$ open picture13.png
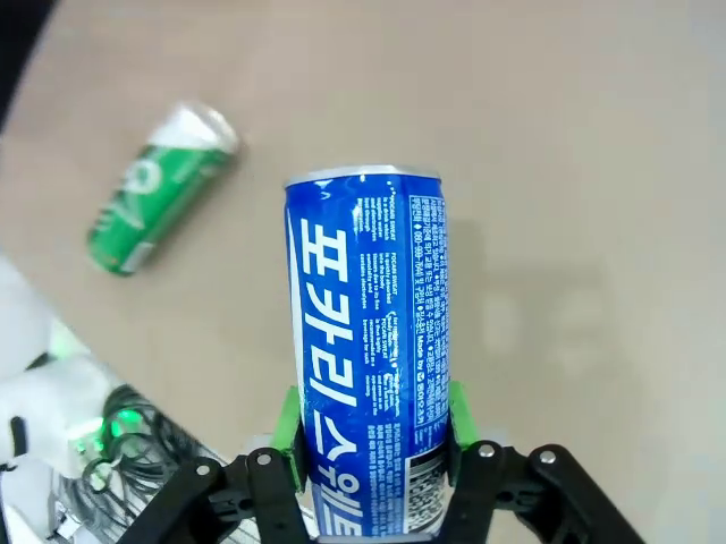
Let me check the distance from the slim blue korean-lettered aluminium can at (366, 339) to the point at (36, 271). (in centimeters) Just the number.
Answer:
45
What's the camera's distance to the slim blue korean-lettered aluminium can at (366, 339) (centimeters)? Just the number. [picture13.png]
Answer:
10
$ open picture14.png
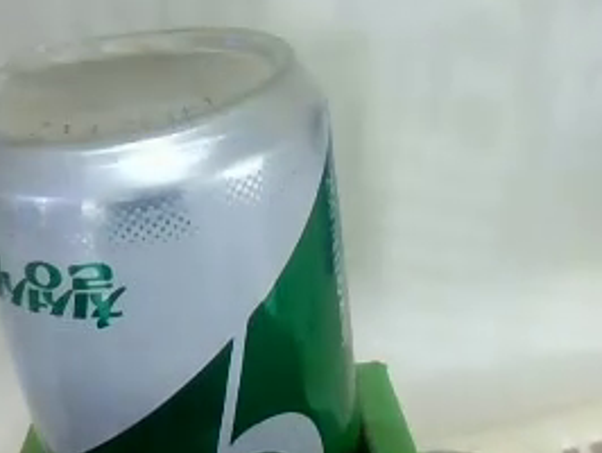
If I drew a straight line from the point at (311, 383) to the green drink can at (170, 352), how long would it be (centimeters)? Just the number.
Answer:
2
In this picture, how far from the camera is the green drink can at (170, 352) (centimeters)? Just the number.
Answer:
10
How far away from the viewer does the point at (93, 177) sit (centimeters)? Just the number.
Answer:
9
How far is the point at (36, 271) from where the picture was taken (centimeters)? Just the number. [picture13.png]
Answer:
36
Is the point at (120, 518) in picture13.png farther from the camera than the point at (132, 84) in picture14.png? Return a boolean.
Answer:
True
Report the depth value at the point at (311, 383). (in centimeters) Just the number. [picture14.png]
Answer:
11
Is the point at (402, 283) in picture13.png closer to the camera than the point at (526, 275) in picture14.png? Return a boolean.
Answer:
True
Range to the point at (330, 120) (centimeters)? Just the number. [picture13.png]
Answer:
26
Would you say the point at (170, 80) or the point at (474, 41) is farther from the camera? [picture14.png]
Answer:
point at (474, 41)
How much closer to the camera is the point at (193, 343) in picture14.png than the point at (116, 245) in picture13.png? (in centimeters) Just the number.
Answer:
16
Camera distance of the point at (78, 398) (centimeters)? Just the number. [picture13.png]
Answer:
45
